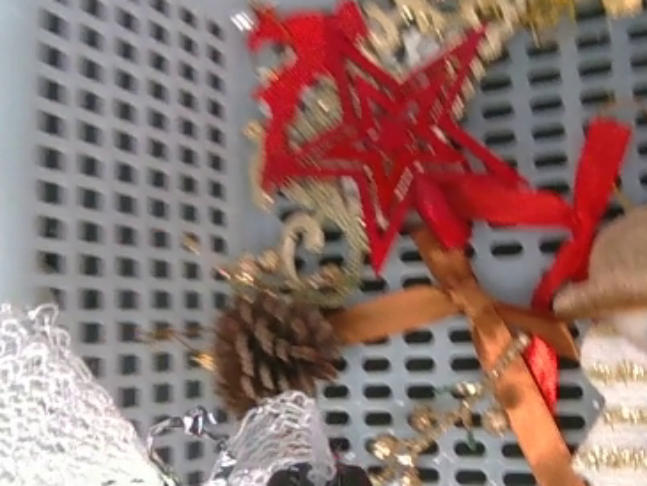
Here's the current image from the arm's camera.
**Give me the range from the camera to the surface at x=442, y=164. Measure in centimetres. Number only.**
23.7

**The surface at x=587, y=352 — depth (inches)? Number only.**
8.1

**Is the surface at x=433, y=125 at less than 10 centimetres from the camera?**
No

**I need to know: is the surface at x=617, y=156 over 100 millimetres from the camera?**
Yes

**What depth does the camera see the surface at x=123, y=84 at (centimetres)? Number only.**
23.4

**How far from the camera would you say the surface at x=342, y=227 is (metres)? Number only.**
0.249

